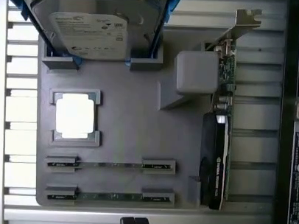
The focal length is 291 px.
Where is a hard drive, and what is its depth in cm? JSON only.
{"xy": [94, 16], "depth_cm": 21.8}
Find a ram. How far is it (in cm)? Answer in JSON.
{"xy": [110, 197], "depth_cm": 34.0}
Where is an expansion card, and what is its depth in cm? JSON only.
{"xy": [216, 152], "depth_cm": 26.5}
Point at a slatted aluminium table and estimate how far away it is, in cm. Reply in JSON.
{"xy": [17, 222], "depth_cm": 35.7}
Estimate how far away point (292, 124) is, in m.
0.324
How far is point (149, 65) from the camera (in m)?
0.308
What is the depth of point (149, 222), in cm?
34.8
